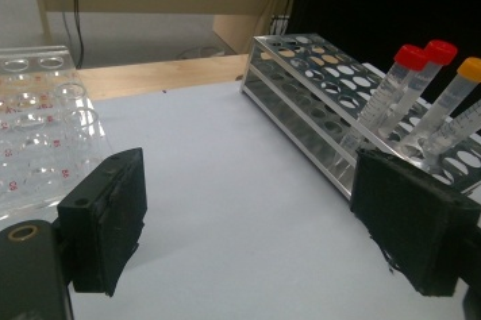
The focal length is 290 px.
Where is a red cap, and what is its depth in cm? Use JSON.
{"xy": [411, 57], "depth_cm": 20.8}
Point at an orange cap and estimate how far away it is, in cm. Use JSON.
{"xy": [476, 69], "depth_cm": 22.7}
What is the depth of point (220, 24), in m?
2.14
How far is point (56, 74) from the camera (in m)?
0.22
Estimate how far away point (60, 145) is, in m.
0.17
